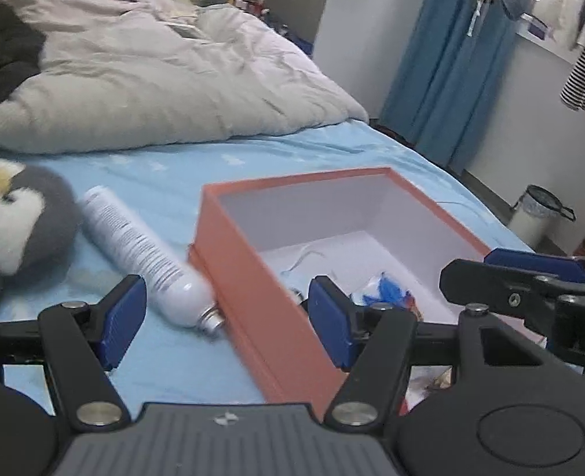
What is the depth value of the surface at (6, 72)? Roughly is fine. 0.56 m.
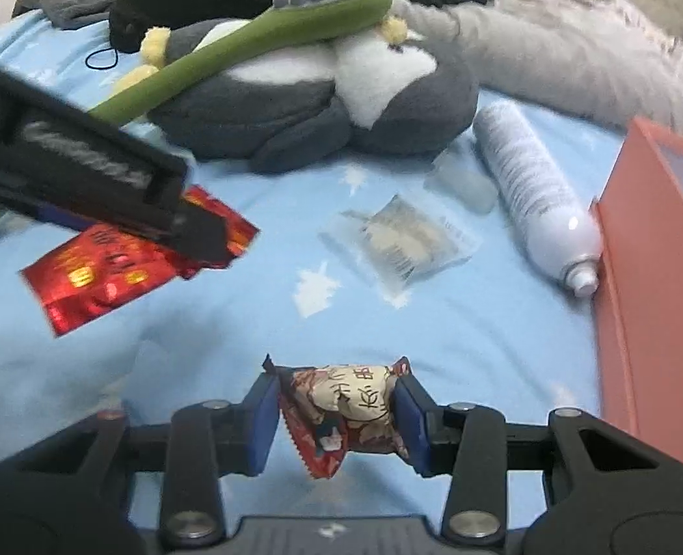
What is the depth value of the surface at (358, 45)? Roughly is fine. 0.38 m.
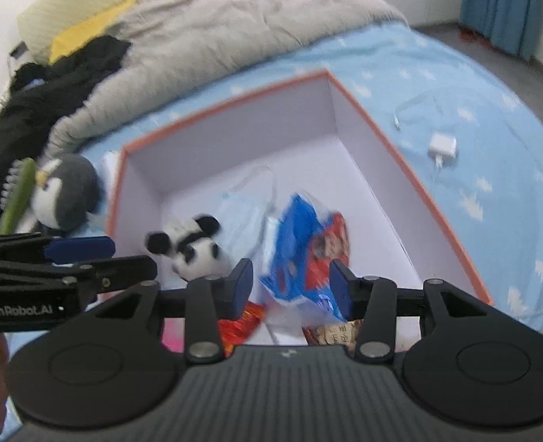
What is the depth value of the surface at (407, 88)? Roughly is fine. 0.46 m.
